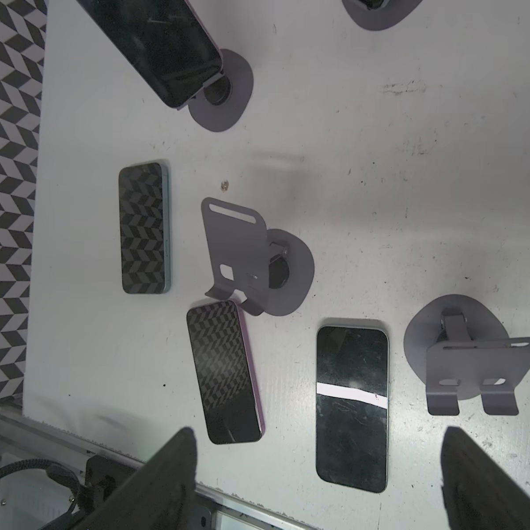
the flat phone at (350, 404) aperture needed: 7 cm
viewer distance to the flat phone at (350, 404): 29 cm
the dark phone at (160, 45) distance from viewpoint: 26 cm
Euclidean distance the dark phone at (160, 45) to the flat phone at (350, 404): 35 cm
